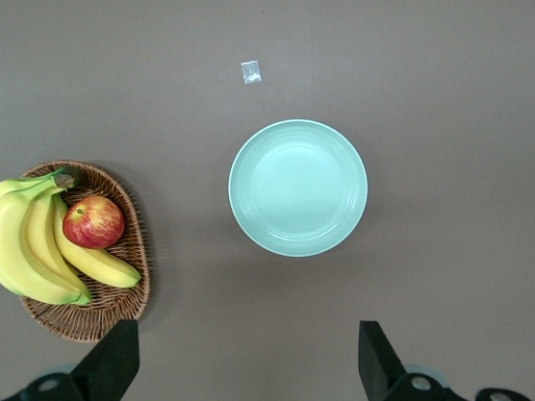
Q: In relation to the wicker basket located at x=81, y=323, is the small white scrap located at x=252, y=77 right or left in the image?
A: right
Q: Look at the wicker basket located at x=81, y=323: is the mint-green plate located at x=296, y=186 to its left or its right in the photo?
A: right
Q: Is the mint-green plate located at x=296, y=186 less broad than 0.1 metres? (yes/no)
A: no
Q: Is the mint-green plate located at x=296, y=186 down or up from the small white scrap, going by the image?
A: down
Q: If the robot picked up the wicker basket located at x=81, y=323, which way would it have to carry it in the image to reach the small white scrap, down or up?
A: up
